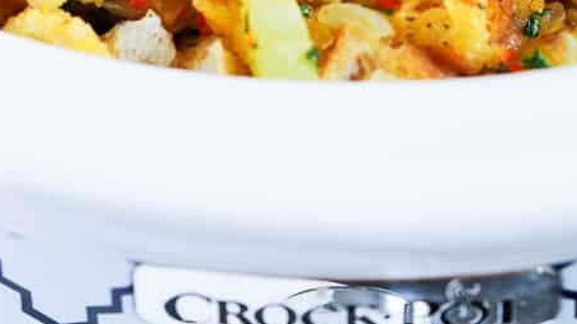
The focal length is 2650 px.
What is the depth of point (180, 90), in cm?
39.1
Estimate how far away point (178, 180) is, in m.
0.378
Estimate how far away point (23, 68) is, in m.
0.394
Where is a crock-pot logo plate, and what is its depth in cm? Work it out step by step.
Location: (343, 301)
Endpoints: (136, 301), (558, 305)
Span in pixels = sqrt((558 - 136)^2 + (305 - 301)^2) = 422 px
True span: about 6.3 cm
Depth = focal length * true span / span in pixels = 2650 * 6.3 / 422 = 39.6 cm
